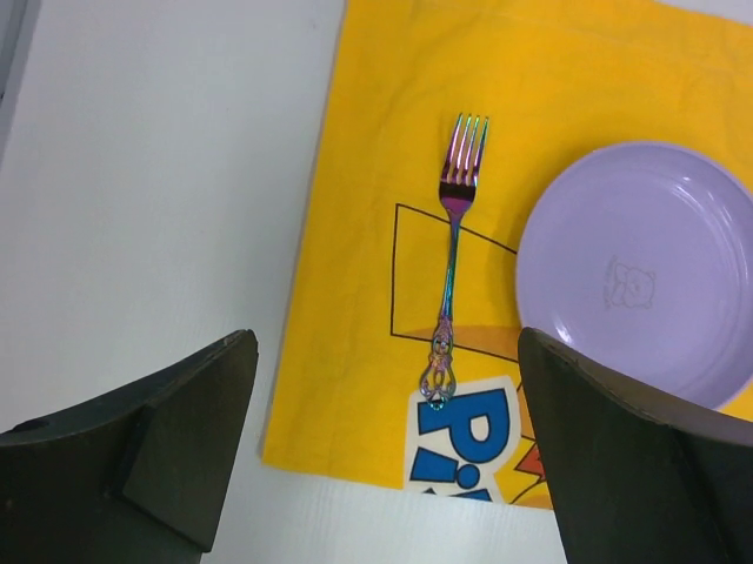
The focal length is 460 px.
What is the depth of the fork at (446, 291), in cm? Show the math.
Physical size ≈ 21.0 cm
Edges: (432, 406), (468, 115)
Apparent size = √((468 − 432)² + (406 − 115)²) = 293 px
Distance from the camera = focal length × physical size ÷ apparent size = 460 × 21.0 ÷ 293 = 33.0 cm
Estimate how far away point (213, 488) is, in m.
0.114
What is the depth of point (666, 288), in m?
0.340
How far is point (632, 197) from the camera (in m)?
0.340
